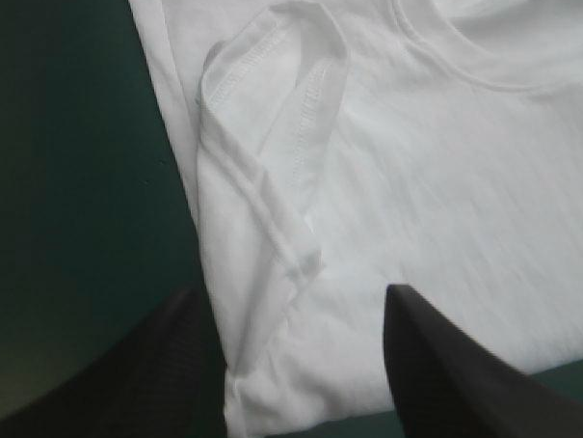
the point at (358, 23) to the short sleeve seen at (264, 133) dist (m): 0.098
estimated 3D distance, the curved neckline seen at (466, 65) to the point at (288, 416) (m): 0.234
